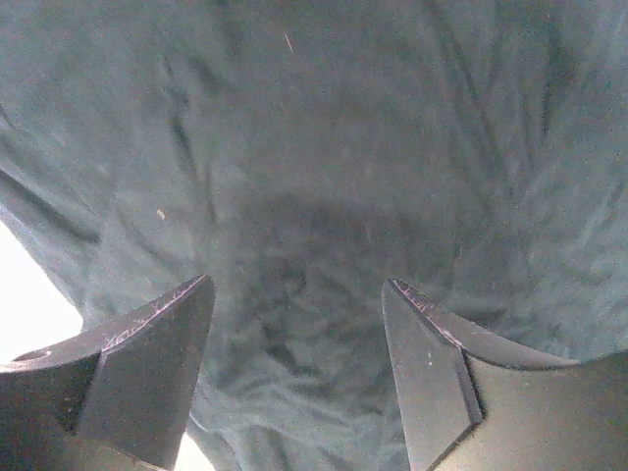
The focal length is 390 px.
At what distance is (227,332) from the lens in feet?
0.630

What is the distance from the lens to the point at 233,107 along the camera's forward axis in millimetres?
153

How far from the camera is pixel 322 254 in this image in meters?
0.173

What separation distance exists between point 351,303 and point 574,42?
0.421ft

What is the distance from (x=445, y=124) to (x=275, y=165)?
0.225 ft

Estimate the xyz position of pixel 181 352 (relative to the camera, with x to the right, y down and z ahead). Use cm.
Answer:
(-3.6, 3.1, 10.7)

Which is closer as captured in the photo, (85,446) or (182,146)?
(85,446)

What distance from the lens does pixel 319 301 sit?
182 millimetres

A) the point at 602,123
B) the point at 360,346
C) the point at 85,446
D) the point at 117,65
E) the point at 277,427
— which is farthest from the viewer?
the point at 277,427

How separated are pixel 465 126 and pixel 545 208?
4.6 cm

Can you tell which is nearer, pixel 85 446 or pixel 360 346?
pixel 85 446

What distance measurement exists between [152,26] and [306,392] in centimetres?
17.5

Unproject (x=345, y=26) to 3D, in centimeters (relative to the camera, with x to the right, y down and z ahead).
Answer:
(1.3, -7.7, 13.5)

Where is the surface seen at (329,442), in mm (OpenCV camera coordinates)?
(10, 109, 208)

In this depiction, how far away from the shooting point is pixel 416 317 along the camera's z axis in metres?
0.096

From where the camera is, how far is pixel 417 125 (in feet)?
0.475

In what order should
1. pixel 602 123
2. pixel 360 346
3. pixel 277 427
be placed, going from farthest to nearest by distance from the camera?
pixel 277 427
pixel 360 346
pixel 602 123

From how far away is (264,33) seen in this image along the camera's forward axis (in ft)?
0.463

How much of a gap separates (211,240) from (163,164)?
40 millimetres

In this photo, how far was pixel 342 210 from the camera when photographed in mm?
162

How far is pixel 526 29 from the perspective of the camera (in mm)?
125

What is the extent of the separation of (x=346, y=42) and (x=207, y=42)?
0.053 meters

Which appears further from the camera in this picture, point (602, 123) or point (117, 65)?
point (117, 65)
